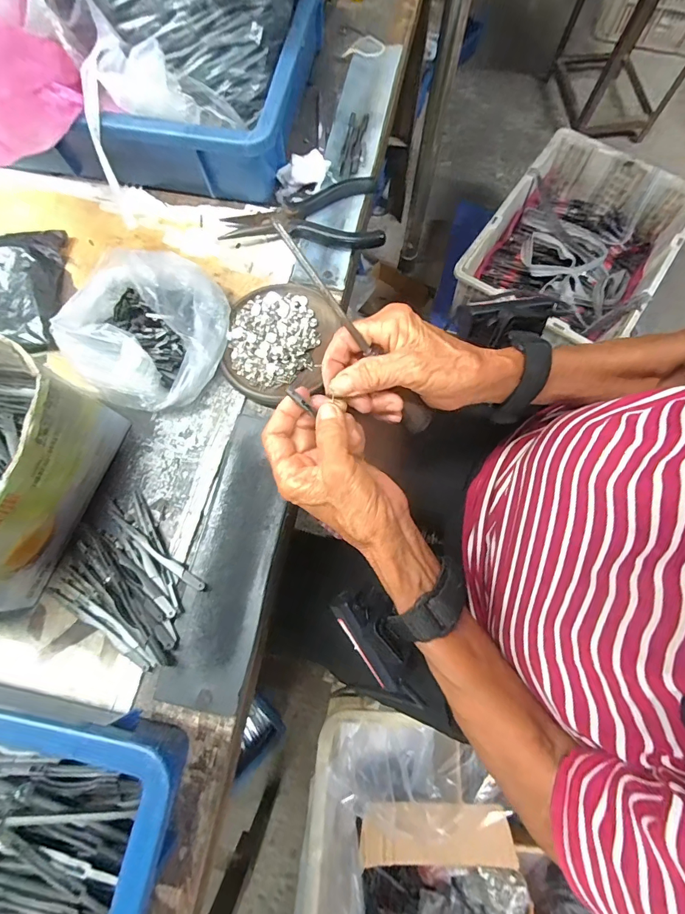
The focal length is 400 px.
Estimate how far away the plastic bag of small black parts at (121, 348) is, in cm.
33.2
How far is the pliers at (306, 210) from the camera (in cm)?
38.5
